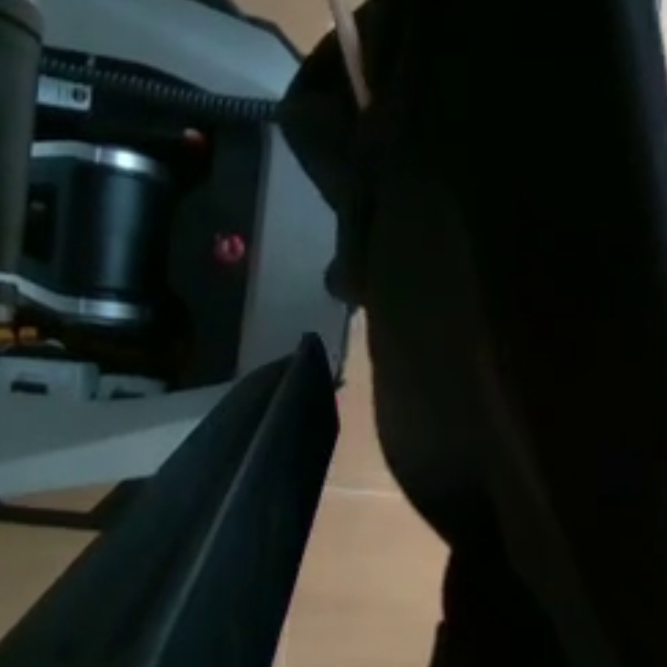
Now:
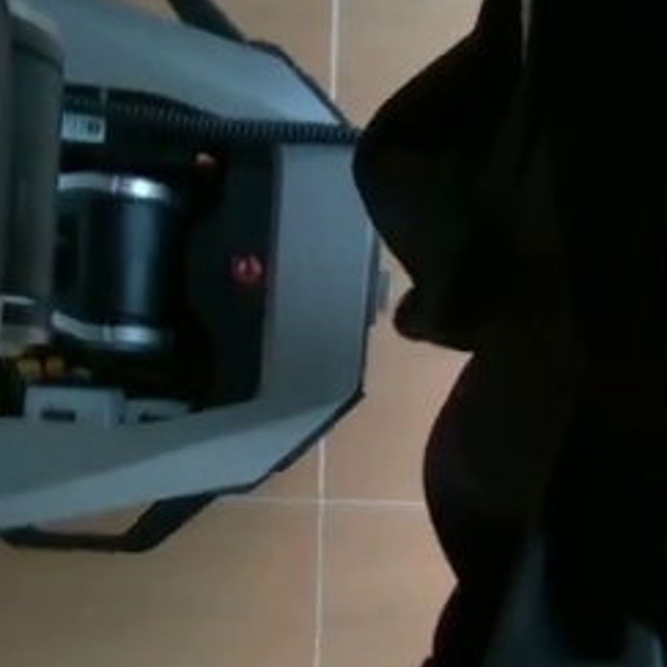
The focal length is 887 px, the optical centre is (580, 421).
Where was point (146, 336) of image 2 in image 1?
[123, 311]
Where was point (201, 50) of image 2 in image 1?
[194, 22]
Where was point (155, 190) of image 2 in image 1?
[139, 163]
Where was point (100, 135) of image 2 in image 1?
[85, 103]
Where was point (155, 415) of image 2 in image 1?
[128, 392]
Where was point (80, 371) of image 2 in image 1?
[54, 343]
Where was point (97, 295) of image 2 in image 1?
[75, 266]
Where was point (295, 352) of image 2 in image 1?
[274, 336]
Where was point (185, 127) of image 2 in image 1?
[172, 100]
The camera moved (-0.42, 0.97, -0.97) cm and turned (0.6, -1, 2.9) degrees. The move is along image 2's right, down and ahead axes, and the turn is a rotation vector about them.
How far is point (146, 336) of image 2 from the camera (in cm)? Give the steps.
In image 1: (123, 311)
Lens distortion: small
With the camera's turn undone = (123, 311) rotated by (-0.6, 1, -2.9) degrees = (138, 344)
Parallax in x = 138 − 146 = -8 px, too small to triangulate
Estimated depth ≈ 92.5 cm
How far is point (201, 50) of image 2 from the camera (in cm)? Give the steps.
In image 1: (194, 22)
Lens distortion: small
With the camera's turn undone = (194, 22) rotated by (-0.6, 1, -2.9) degrees = (195, 55)
Parallax in x = 195 − 201 = -6 px, too small to triangulate
Estimated depth ≈ 87.7 cm
